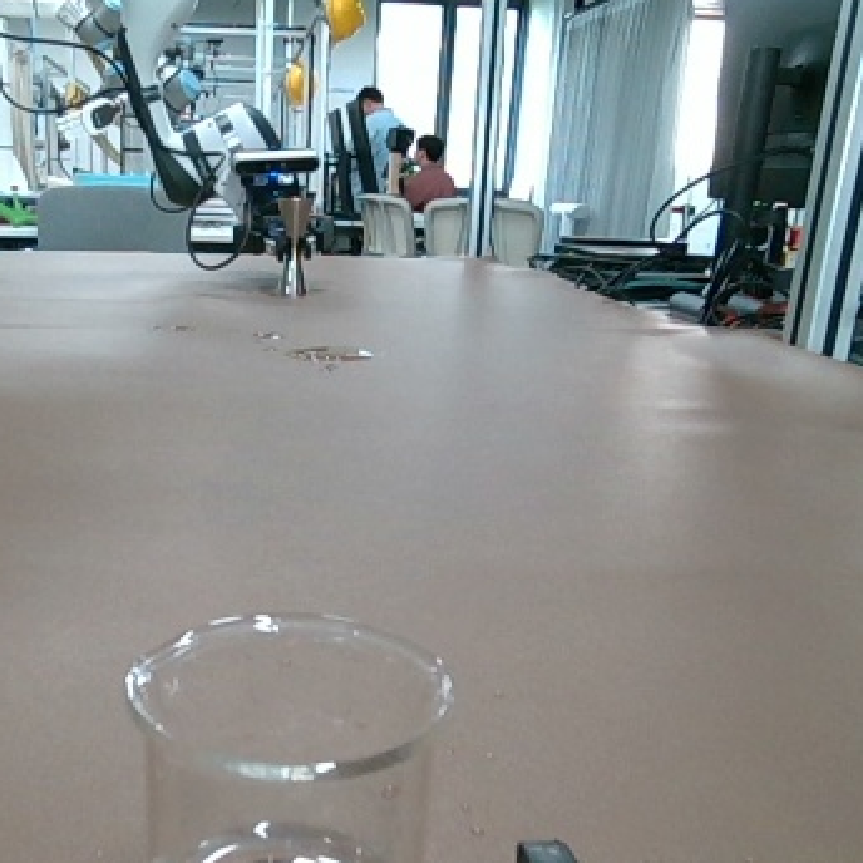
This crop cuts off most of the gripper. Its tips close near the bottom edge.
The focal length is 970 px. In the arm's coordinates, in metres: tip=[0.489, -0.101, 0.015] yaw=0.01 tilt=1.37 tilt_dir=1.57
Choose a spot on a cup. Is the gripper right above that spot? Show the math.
Cup: at (289, 726)
Where the gripper would land: (235, 856)
Offset right in the image ≈ 0.009 m
Offset up in the image ≈ 0.005 m
Image right, in the arm's axes = (cos(yaw), sin(yaw)) = (cos(0.01), sin(0.01)) = (1.000, 0.010)
Image up, in the arm's axes = (-sin(yaw), cos(yaw)) = (-0.010, 1.000)
Move = offset right × image right + offset up × image up = 0.009 × (1.000, 0.010) + 0.005 × (-0.010, 1.000) = (0.009, 0.005) m
Target = tip + move = (0.489, -0.101) + (0.009, 0.005) = (0.498, -0.096) m
Distance to move = √(0.009² + 0.005²) = 0.010 m
Lined up (within 0.02 m)? 0.010 < 0.02, so yes
